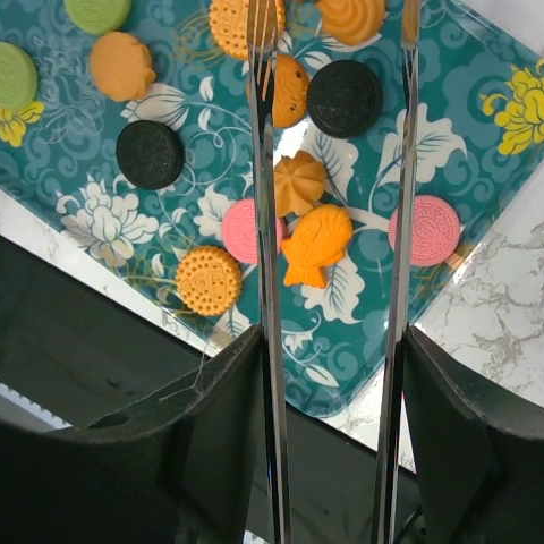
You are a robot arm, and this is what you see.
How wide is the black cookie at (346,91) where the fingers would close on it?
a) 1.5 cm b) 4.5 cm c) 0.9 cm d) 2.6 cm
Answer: b)
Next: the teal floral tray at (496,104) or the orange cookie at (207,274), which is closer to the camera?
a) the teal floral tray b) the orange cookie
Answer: a)
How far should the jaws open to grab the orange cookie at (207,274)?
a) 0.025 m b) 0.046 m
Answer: b)
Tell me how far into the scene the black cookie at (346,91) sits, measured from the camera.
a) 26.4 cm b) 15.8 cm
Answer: a)
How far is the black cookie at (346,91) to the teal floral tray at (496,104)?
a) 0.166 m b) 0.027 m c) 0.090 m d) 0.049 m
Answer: c)
